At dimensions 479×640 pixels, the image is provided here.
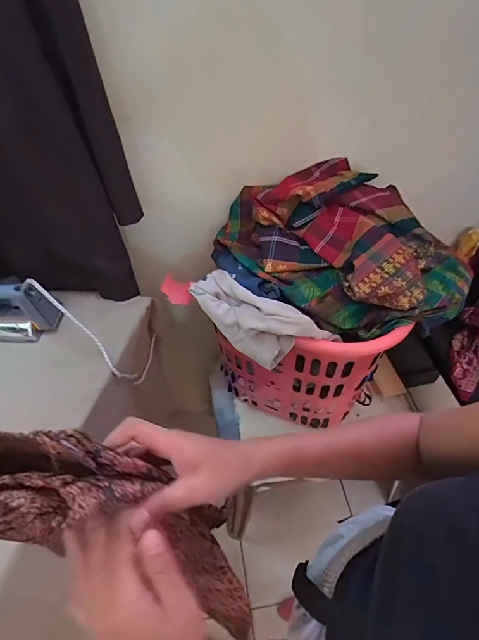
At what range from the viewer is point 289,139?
0.763 m

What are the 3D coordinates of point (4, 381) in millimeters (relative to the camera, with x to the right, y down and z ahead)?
(-613, 163, 935)

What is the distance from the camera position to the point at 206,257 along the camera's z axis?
1.002m

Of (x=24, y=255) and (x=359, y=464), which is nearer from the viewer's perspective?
(x=359, y=464)

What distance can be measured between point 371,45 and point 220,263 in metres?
0.460

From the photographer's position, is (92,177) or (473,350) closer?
(92,177)

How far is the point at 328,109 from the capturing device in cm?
65.6

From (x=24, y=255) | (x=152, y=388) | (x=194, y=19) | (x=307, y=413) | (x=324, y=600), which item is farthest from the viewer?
(x=152, y=388)

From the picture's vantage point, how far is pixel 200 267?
1.022 metres

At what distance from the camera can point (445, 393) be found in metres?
1.242

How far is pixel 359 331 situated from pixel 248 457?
421 mm

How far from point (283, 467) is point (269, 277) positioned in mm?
434

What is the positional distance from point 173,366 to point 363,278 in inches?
23.52

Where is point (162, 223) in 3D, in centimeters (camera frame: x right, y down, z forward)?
(-18.9, -23.6, 91.3)

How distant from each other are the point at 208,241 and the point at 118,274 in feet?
0.922

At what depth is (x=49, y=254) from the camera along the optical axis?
0.742 metres

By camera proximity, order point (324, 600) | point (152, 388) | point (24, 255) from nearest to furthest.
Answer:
point (324, 600), point (24, 255), point (152, 388)

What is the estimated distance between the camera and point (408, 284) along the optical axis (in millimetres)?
609

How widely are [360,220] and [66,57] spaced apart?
537 mm

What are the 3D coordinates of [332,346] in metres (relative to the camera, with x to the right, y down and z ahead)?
(0.163, 0.047, 0.625)

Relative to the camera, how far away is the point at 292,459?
0.338 metres

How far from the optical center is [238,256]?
765mm

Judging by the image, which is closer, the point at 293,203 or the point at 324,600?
the point at 324,600
